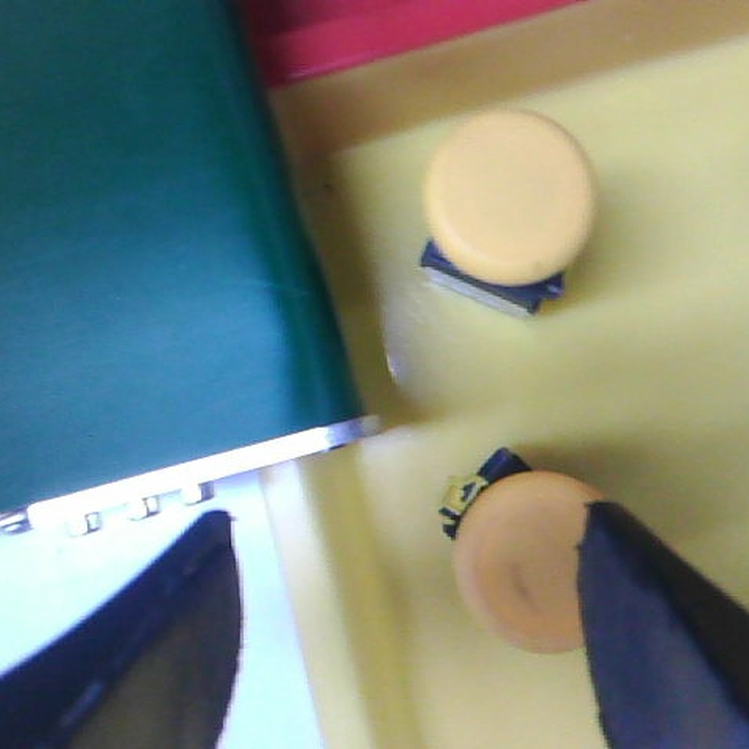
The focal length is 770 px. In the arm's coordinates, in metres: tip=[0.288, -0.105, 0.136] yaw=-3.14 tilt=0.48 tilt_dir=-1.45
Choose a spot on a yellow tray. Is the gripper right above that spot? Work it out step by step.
Yellow tray: pixel (717, 375)
Where the gripper would land: (447, 512)
Offset right in the picture ≈ 0.084 m
Offset up in the picture ≈ 0.038 m
Picture right, in the arm's axes = (cos(yaw), sin(yaw)) = (cos(-3.14), sin(-3.14)) = (-1.000, -0.002)
Picture up, in the arm's axes = (-sin(yaw), cos(yaw)) = (0.002, -1.000)
Move = offset right × picture right + offset up × picture up = 0.084 × (-1.000, -0.002) + 0.038 × (0.002, -1.000) = (-0.084, -0.038) m
Target = tip + move = (0.288, -0.105) + (-0.084, -0.038) = (0.204, -0.143) m
Length of the move = √((-0.084)² + (-0.038)²) = 0.092 m
Lined up (within 0.02 m)? 0.092 ≥ 0.02, so no
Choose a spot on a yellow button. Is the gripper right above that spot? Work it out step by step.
Yellow button: pixel (509, 183)
Where the gripper would land: (447, 512)
Offset right in the picture ≈ 0.017 m
Offset up in the picture ≈ 0.075 m
Picture right, in the arm's axes = (cos(yaw), sin(yaw)) = (cos(-3.14), sin(-3.14)) = (-1.000, -0.002)
Picture up, in the arm's axes = (-sin(yaw), cos(yaw)) = (0.002, -1.000)
Move = offset right × picture right + offset up × picture up = 0.017 × (-1.000, -0.002) + 0.075 × (0.002, -1.000) = (-0.017, -0.075) m
Target = tip + move = (0.288, -0.105) + (-0.017, -0.075) = (0.271, -0.180) m
Length of the move = √((-0.017)² + (-0.075)²) = 0.077 m
Lined up (within 0.02 m)? 0.077 ≥ 0.02, so no
